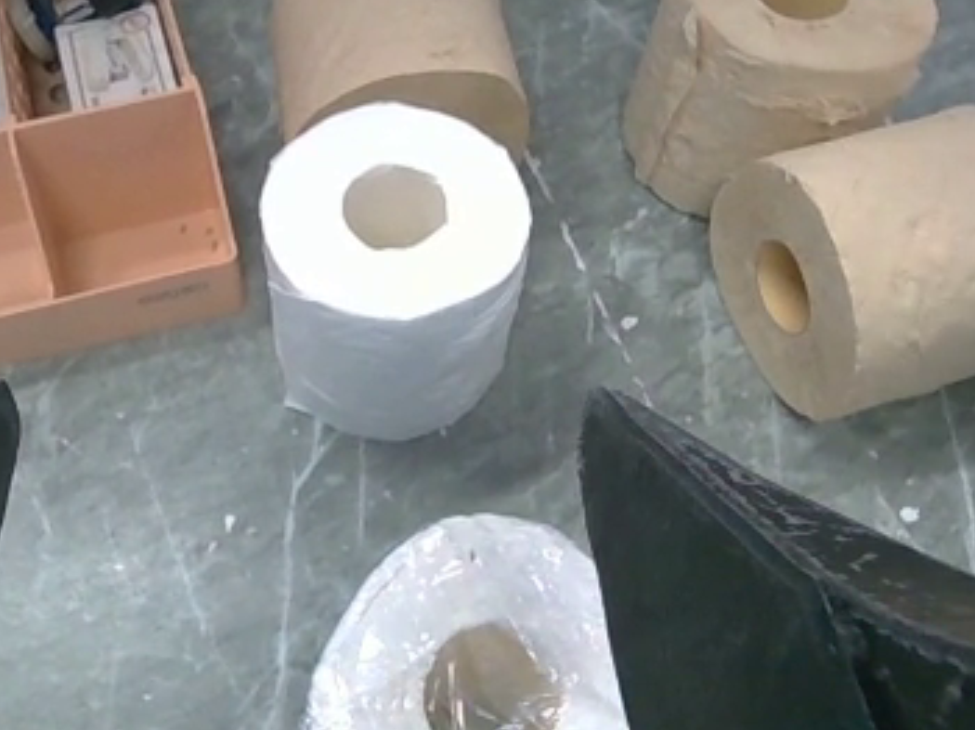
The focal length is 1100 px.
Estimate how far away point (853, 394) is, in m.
0.428
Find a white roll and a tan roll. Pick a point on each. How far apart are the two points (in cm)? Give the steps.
White roll: pixel (391, 210), depth: about 44.1 cm
Tan roll: pixel (795, 23), depth: about 46.8 cm
Gap across the image: about 19.4 cm
Depth gap = 46.8 - 44.1 = 2.7 cm
Total distance = sqrt(gap across the image^2 + depth gap^2) = sqrt(19.4^2 + 2.7^2) = 19.6 cm
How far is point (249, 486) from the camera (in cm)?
47.1
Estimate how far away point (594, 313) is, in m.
0.515
